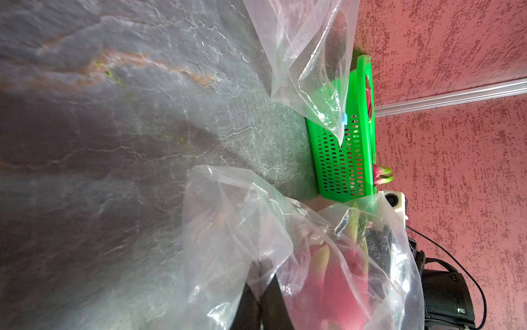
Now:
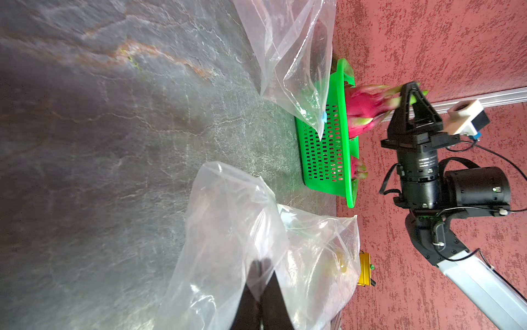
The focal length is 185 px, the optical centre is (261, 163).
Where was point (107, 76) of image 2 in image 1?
[77, 101]
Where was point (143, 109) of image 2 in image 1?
[130, 136]
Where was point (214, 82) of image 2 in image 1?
[217, 89]
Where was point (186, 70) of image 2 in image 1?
[183, 80]
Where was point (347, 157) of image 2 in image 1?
[370, 162]
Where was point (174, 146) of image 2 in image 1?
[171, 175]
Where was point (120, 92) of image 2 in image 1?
[96, 119]
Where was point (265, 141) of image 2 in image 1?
[277, 149]
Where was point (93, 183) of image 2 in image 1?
[64, 243]
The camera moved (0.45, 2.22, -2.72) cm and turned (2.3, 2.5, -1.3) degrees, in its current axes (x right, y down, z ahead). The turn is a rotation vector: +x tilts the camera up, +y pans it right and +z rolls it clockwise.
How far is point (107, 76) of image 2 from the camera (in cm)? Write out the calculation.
In image 1: (77, 101)
Lens distortion: small
Without the rotation = (77, 101) rotated by (-2.3, -2.5, 1.3) degrees = (64, 102)
Shift in x = 64 - 107 = -43 px
Pixels from centre = 64 - 261 = -197 px
Depth = (focal length * move right - pixels from centre * move ahead) / shift = (185 * 0.45 - (-197) * (-2.72)) / (-43) = (83.25 - 535.84) / (-43) = -452.59 / (-43) = 10.5 cm
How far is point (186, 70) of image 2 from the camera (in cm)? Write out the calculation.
In image 1: (183, 80)
Lens distortion: small, but non-square pixels can throw off triangulation
Depth ~ 15.3 cm
